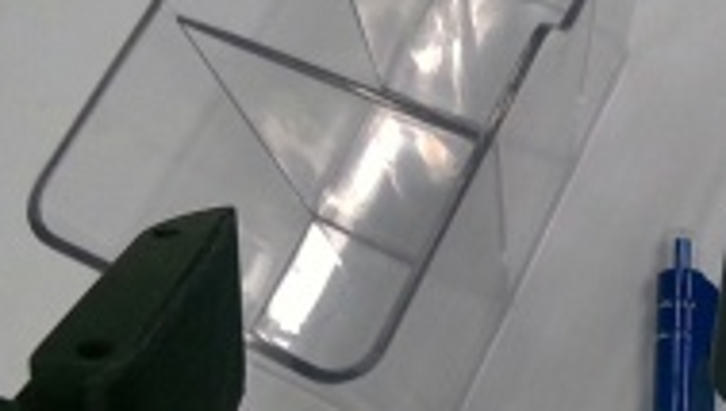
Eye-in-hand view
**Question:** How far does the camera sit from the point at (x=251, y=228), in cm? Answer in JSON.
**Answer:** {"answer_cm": 21.0}

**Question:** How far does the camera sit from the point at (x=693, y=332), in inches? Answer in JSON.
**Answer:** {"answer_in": 7.8}

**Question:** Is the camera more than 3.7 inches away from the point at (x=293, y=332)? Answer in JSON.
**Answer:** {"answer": true}

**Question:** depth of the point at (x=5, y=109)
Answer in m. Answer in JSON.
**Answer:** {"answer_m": 0.265}

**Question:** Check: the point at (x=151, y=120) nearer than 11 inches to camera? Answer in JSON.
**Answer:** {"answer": true}

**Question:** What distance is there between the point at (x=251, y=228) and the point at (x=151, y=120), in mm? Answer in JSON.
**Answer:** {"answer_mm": 59}

